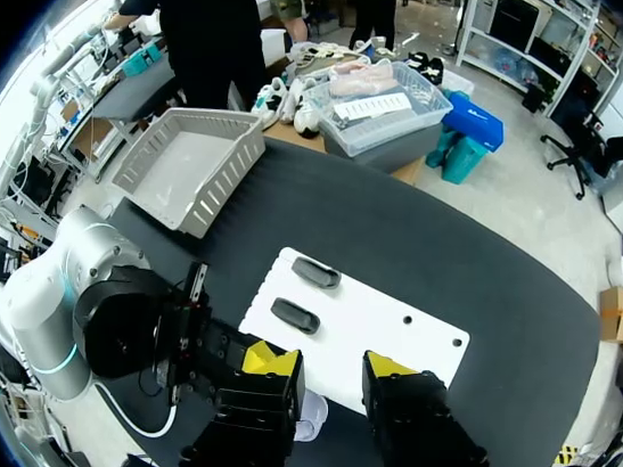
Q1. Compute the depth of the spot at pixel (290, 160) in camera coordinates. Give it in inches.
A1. 17 in, roughly.

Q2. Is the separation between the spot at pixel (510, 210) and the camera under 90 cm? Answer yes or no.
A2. No.

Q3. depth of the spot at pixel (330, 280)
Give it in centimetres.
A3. 29 cm or so.

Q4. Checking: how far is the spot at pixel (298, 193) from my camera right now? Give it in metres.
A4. 0.40 m, roughly.

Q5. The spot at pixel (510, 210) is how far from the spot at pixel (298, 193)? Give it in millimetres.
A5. Around 1427 mm, point to point.

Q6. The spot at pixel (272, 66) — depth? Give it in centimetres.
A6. Estimated at 128 cm.

